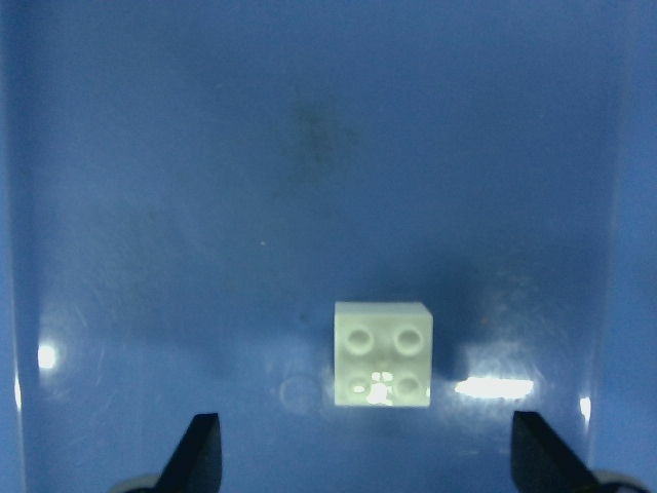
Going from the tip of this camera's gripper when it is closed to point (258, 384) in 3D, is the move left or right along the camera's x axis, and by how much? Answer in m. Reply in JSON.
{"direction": "left", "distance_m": 0.043}

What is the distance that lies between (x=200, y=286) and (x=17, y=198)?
0.250 feet

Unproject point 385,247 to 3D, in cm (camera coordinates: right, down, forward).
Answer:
(2.1, 0.1, 19.1)

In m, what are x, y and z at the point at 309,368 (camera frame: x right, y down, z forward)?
(-0.010, 0.052, 0.200)

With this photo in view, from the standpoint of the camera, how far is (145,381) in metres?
0.198

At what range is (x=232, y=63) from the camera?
0.184m

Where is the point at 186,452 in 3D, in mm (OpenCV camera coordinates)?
(-38, 53, 121)

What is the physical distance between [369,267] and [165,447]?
11.7 cm

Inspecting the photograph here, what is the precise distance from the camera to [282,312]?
0.644 ft

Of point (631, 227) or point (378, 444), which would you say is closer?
point (631, 227)

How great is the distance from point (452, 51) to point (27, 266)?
0.186 metres

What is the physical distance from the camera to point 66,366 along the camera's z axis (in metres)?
0.197

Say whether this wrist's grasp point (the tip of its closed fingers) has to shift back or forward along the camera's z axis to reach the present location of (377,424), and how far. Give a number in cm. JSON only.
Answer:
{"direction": "forward", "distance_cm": 4.3}

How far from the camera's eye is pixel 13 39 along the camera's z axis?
6.87 inches

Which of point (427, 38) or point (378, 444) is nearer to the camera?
point (427, 38)

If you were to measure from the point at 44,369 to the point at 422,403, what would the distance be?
153 mm

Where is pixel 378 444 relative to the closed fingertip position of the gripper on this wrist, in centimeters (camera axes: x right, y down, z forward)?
(0.8, 2.7, 4.4)

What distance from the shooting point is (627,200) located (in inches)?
7.15

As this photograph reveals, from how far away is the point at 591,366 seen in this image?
195mm

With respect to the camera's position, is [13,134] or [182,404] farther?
[182,404]

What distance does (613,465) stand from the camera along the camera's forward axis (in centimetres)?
18.9

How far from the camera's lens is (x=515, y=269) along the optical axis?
19.3cm

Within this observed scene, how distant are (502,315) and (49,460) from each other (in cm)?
20.1

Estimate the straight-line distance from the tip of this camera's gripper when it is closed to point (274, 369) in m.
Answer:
0.054

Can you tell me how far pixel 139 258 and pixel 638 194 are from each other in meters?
0.195
